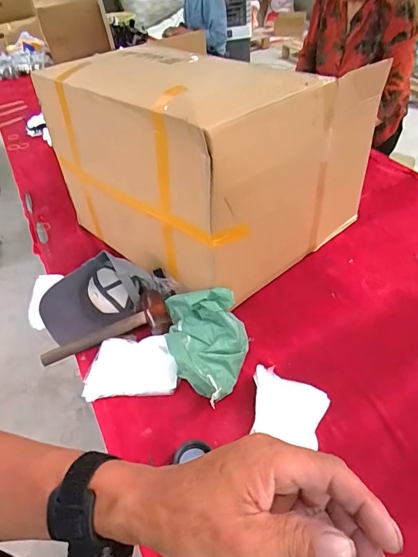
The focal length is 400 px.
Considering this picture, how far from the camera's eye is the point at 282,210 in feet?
2.654

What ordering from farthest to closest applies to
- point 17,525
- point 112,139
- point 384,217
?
point 384,217, point 112,139, point 17,525

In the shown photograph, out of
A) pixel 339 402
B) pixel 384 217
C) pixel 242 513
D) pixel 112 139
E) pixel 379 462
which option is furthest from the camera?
pixel 384 217

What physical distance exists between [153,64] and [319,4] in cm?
102.9

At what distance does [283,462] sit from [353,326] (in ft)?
2.344

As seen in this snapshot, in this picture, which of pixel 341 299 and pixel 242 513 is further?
pixel 341 299

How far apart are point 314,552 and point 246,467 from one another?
0.179ft

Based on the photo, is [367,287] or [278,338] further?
[367,287]

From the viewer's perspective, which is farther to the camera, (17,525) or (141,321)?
(141,321)

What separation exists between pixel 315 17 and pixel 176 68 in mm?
996

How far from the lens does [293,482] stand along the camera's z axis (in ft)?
0.773

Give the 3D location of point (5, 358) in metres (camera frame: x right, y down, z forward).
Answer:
(-0.871, 0.344, 1.723)

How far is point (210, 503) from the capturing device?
22.5 cm

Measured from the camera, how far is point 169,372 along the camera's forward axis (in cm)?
79.9

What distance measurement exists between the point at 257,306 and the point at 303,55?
1292 mm

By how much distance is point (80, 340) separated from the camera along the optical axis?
0.841 meters

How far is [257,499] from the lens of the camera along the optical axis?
231 millimetres

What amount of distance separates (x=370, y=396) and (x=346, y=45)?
54.57 inches

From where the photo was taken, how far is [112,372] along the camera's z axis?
31.61 inches

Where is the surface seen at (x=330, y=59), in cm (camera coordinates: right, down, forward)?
(48.8, -88.3, 162.2)

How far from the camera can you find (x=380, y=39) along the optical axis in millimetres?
1421

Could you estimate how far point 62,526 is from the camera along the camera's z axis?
0.252 meters

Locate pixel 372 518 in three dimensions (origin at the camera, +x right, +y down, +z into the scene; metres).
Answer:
(0.090, 0.132, 0.220)
